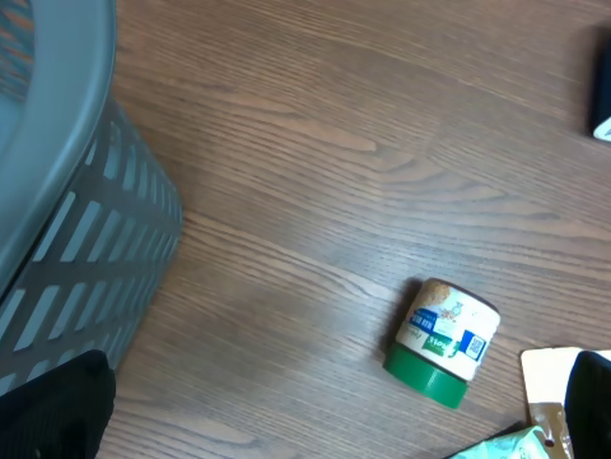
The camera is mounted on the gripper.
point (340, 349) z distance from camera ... 0.365 meters
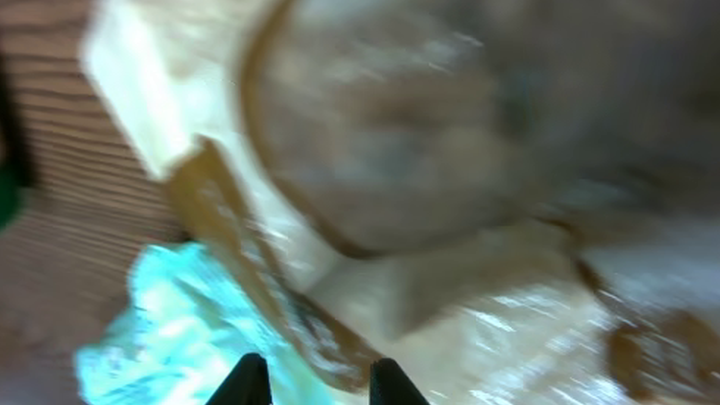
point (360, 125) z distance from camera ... 0.112 meters
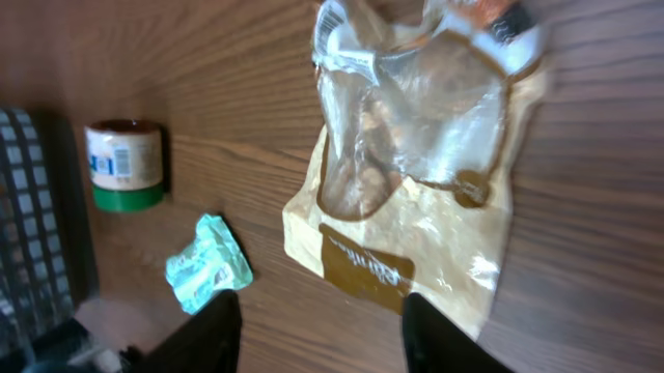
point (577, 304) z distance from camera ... 0.176 meters
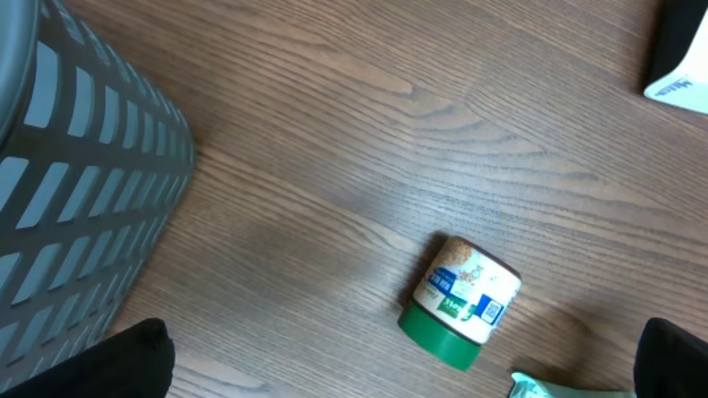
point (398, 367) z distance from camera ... 0.370 meters
